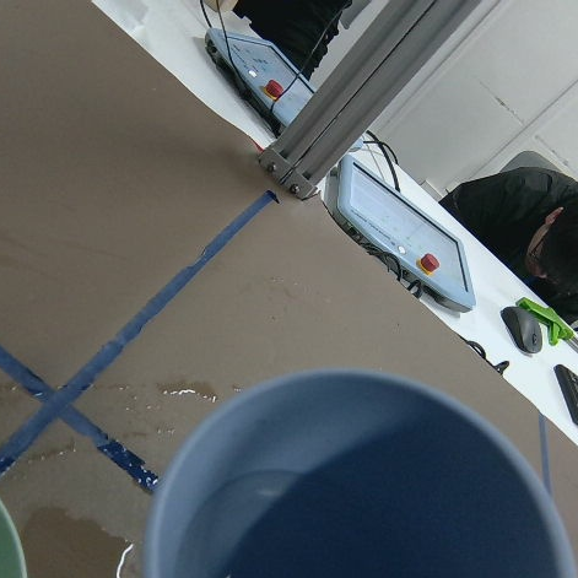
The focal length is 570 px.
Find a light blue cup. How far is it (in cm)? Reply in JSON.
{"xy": [339, 473], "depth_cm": 17.5}
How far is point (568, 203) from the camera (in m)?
1.339
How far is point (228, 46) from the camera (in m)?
0.977
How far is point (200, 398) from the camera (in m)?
0.356
